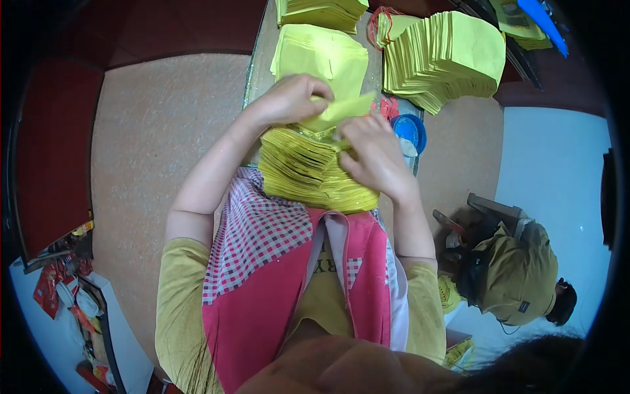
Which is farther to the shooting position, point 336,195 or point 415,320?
point 336,195

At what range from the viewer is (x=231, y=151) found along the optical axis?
0.26 metres

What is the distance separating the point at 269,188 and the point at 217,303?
20.1 cm

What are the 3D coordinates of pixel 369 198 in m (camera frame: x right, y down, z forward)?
(0.108, 0.000, 0.354)

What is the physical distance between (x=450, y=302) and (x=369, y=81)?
157.7cm

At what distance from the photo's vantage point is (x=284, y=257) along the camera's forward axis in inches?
8.41

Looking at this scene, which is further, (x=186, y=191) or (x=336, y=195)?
(x=336, y=195)

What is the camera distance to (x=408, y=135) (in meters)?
0.48

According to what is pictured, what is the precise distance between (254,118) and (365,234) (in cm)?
21.8

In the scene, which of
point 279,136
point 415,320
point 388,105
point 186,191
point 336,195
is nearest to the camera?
point 415,320

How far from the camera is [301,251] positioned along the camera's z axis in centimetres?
22.3

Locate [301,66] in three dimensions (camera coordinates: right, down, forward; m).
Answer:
(-0.015, -0.243, 0.312)

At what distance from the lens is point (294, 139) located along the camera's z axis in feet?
1.01

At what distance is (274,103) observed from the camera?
0.779 feet

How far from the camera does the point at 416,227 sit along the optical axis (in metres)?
0.30

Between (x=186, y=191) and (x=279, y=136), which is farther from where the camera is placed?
(x=279, y=136)

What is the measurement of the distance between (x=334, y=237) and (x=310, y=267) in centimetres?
5.3

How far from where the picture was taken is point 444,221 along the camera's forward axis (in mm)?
1031

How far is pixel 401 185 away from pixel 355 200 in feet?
0.34

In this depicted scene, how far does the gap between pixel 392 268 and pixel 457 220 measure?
1.30m

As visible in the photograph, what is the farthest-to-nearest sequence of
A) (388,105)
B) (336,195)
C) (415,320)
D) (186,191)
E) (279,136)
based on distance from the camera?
(388,105) → (336,195) → (279,136) → (186,191) → (415,320)

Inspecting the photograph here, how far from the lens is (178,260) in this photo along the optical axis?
0.20 metres

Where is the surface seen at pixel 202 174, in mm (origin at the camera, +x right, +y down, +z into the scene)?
(-151, -34, 255)
